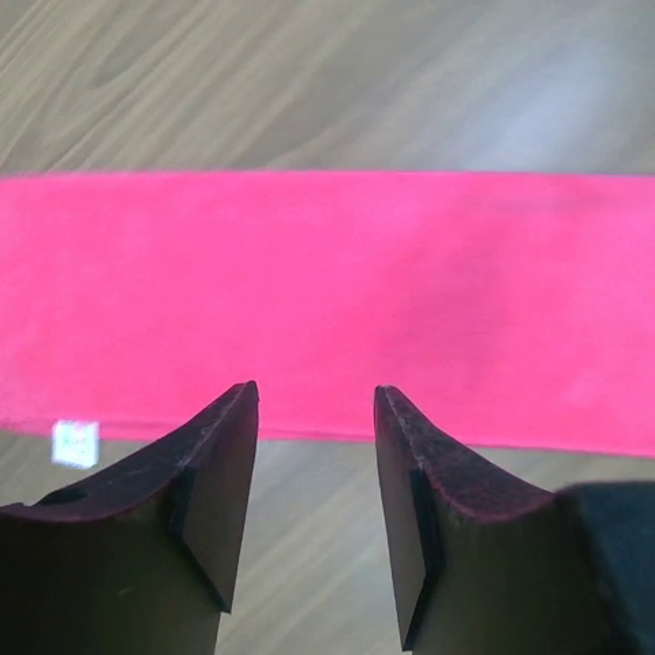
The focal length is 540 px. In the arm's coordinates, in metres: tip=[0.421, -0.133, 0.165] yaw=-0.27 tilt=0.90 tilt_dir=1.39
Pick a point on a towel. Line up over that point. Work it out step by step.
Towel: at (373, 300)
Going straight down, the gripper lands at: (354, 364)
Gap right in the image ≈ 0.011 m
Gap up in the image ≈ 0.035 m
Image right, in the arm's axes = (cos(yaw), sin(yaw)) = (cos(-0.27), sin(-0.27)) = (0.964, -0.267)
Image up, in the arm's axes = (-sin(yaw), cos(yaw)) = (0.267, 0.964)
Move = gap right × image right + gap up × image up = 0.011 × (0.964, -0.267) + 0.035 × (0.267, 0.964) = (0.020, 0.031) m
New position = tip + move = (0.421, -0.133) + (0.020, 0.031) = (0.441, -0.102) m
Distance to move = √(0.020² + 0.031²) = 0.037 m
Lined up before the move (within 0.02 m)? 0.037 ≥ 0.02, so no
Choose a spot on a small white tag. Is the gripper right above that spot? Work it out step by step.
Small white tag: at (75, 442)
Going straight down, the gripper lands at: (354, 364)
Gap right in the image ≈ -0.167 m
Gap up in the image ≈ -0.047 m
Image right, in the arm's axes = (cos(yaw), sin(yaw)) = (cos(-0.27), sin(-0.27)) = (0.964, -0.267)
Image up, in the arm's axes = (-sin(yaw), cos(yaw)) = (0.267, 0.964)
Move = gap right × image right + gap up × image up = -0.167 × (0.964, -0.267) + (-0.047) × (0.267, 0.964) = (-0.174, -0.001) m
New position = tip + move = (0.421, -0.133) + (-0.174, -0.001) = (0.247, -0.134) m
Distance to move = √((-0.174)² + (-0.001)²) = 0.174 m
Lined up (within 0.02 m)? 0.174 ≥ 0.02, so no
